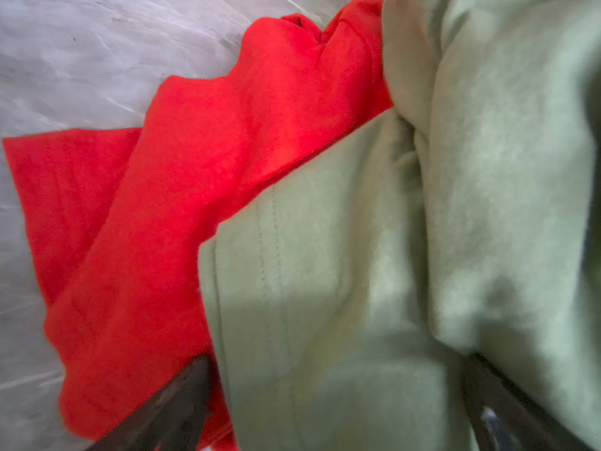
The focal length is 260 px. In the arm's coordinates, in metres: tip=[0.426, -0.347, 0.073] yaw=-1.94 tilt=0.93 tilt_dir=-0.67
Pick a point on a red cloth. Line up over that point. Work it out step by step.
Red cloth: at (171, 178)
Going straight down, the gripper lands at: (334, 374)
Error right in the picture ≈ -0.071 m
Error up in the picture ≈ 0.075 m
Picture right, in the arm's axes = (cos(yaw), sin(yaw)) = (cos(-1.94), sin(-1.94)) = (-0.361, -0.933)
Picture up, in the arm's axes = (-sin(yaw), cos(yaw)) = (0.933, -0.361)
Move = error right × picture right + error up × picture up = -0.071 × (-0.361, -0.933) + 0.075 × (0.933, -0.361) = (0.096, 0.039) m
Target = tip + move = (0.426, -0.347) + (0.096, 0.039) = (0.522, -0.308) m
Distance to move = √(0.096² + 0.039²) = 0.104 m
Already lined up (within 0.02 m)? 0.104 ≥ 0.02, so no
